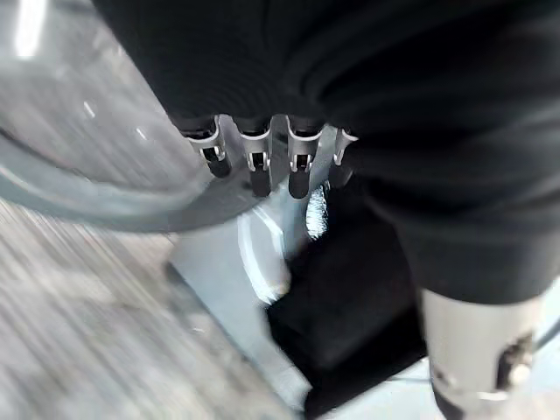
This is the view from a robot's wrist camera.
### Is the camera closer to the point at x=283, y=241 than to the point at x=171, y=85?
No.

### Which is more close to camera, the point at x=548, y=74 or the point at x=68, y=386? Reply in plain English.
Between the point at x=68, y=386 and the point at x=548, y=74, the nearer to the camera turns out to be the point at x=548, y=74.

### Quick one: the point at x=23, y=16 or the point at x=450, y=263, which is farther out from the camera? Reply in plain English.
Of the point at x=450, y=263 and the point at x=23, y=16, the more distant from the viewpoint is the point at x=23, y=16.

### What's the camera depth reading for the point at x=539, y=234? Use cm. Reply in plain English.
From the lens, the point at x=539, y=234 is about 6.2 cm away.

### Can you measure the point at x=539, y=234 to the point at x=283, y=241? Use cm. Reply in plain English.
Measured point to point, the point at x=539, y=234 and the point at x=283, y=241 are 42.4 cm apart.

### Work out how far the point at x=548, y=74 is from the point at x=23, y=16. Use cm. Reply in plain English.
Measured point to point, the point at x=548, y=74 and the point at x=23, y=16 are 33.2 cm apart.

